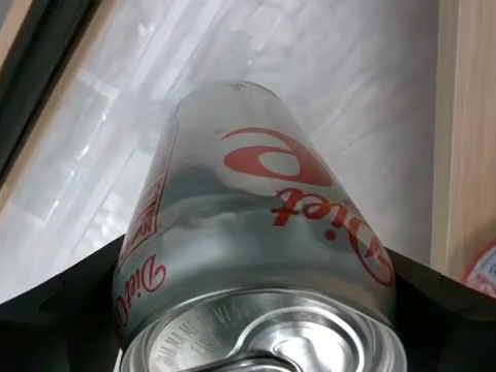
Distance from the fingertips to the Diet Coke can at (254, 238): 4.8 centimeters.
